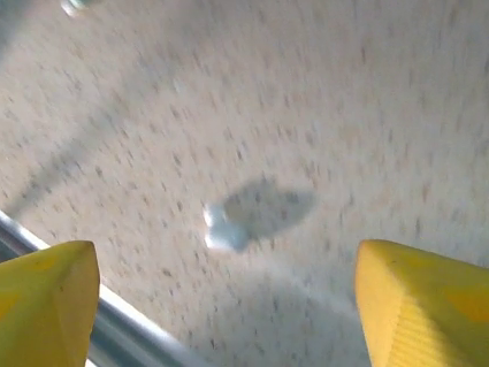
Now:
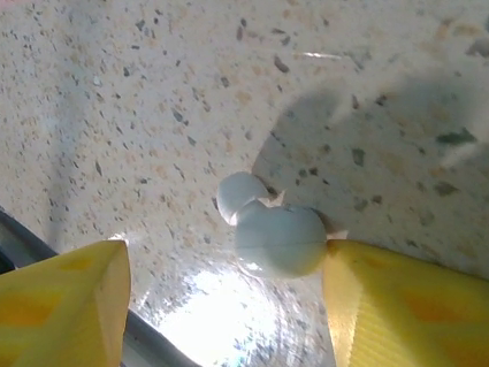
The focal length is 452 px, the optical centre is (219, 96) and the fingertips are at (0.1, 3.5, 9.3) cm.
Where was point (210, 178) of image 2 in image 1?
[182, 194]
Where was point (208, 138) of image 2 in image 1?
[190, 175]
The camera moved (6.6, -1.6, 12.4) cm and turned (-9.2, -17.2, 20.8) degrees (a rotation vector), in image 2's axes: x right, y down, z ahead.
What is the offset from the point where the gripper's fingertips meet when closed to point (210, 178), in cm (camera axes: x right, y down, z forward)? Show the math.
In image 1: (182, 194)
Lens distortion: small
Without the rotation = (182, 194) rotated by (9.2, 17.2, -20.8) degrees = (341, 105)
Shift in x = 341 - 210 = 131 px
Pixels from centre = 341 - 219 = 122 px
Depth = (focal length * move right - pixels from centre * move ahead) / shift = (452 * 6.6 - 122 * 12.4) / 131 = (2983.2 - 1512.8) / 131 = 1470.4 / 131 = 11.2 cm
Right of the camera = (x - centre x) * depth / focal length = (210 - 219) * 11.2 / 452 = -0.2 cm
Down from the camera = (y - centre y) * depth / focal length = (178 - 96) * 11.2 / 452 = 2.0 cm
Offset = (right, down, depth) - fingertips = (-0.2, 2.0, 11.2) - (0.1, 3.5, 9.3) = (-0.3, -1.5, 1.9) cm
Between the fingers? no
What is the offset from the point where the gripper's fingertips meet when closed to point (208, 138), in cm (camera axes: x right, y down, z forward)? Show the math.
In image 1: (190, 175)
Lens distortion: small
Without the rotation = (190, 175) rotated by (9.2, 17.2, -20.8) degrees = (342, 84)
Shift in x = 342 - 208 = 134 px
Pixels from centre = 342 - 219 = 123 px
Depth = (focal length * move right - pixels from centre * move ahead) / shift = (452 * 6.6 - 123 * 12.4) / 134 = (2983.2 - 1525.2) / 134 = 1458 / 134 = 10.9 cm
Right of the camera = (x - centre x) * depth / focal length = (208 - 219) * 10.9 / 452 = -0.3 cm
Down from the camera = (y - centre y) * depth / focal length = (138 - 96) * 10.9 / 452 = 1.0 cm
Offset = (right, down, depth) - fingertips = (-0.3, 1.0, 10.9) - (0.1, 3.5, 9.3) = (-0.4, -2.5, 1.6) cm
Between the fingers? no
